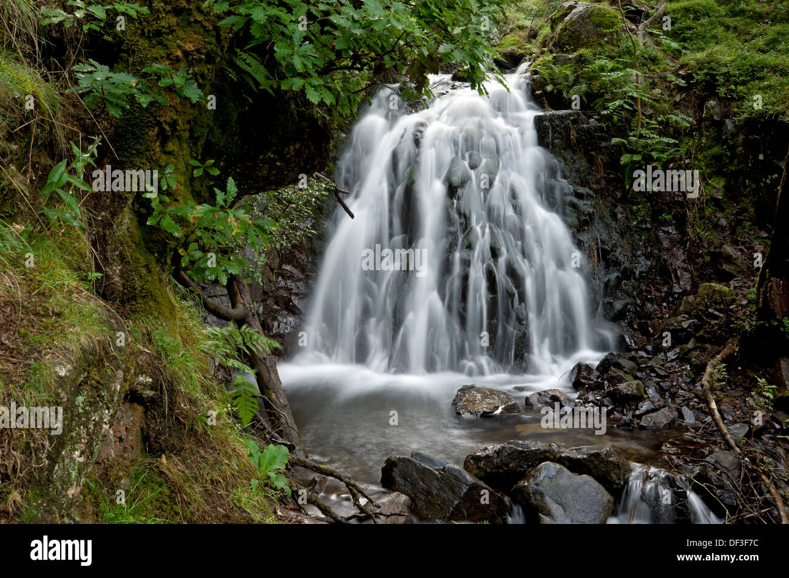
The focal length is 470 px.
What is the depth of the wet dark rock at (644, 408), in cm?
720.3
